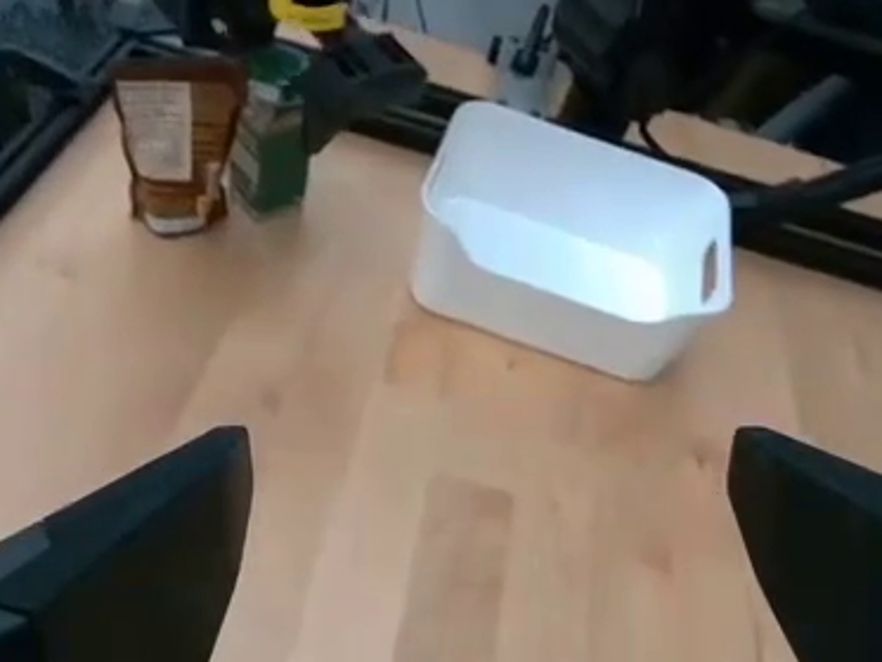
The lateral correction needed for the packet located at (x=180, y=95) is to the left.
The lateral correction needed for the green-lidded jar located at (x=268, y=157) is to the left.
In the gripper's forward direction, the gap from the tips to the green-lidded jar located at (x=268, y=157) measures 401 mm.
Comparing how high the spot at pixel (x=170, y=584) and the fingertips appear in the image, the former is lower.
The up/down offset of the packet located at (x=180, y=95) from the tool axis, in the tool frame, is 37 mm up.
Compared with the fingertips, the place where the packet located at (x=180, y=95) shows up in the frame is higher.
